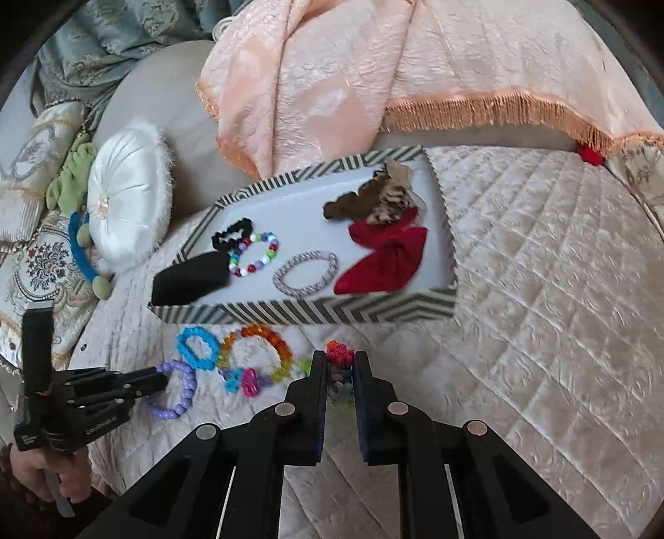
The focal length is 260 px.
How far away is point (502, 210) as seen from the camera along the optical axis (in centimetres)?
20.5

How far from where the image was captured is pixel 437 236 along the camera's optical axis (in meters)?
0.21

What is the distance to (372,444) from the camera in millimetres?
65

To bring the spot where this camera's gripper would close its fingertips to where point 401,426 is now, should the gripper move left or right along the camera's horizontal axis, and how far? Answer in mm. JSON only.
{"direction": "right", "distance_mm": 19}

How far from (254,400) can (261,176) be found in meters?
0.41

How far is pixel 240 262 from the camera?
0.29 metres

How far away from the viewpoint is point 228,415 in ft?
0.56

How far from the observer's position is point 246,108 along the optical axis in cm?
33.0

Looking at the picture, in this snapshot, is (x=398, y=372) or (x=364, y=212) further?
(x=364, y=212)

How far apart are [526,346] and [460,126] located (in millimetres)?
324

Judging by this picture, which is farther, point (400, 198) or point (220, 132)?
point (220, 132)

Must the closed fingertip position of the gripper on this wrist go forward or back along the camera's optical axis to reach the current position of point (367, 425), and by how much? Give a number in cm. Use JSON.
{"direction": "back", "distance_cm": 5.8}

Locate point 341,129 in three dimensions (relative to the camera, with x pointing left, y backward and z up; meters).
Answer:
(-0.012, -0.334, 0.252)

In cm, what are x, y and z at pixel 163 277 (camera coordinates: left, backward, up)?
(20.0, -25.2, 1.9)

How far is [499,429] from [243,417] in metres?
0.17

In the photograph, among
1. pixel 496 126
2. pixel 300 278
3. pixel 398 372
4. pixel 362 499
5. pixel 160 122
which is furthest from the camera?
pixel 160 122

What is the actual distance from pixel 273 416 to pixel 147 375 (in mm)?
209

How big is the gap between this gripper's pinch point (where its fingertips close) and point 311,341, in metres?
0.07

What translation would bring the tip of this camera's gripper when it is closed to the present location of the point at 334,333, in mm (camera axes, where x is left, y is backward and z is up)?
(1, -61, 7)

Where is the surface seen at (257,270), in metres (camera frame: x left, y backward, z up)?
(0.083, -0.268, 0.025)

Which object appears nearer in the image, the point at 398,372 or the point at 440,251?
the point at 398,372

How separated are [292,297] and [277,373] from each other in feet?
0.23

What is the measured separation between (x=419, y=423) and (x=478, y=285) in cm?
14.1

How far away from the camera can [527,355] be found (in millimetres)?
125

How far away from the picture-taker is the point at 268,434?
0.06 meters

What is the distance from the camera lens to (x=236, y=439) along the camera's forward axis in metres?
0.07

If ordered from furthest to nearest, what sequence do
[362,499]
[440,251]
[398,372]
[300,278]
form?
1. [300,278]
2. [440,251]
3. [398,372]
4. [362,499]
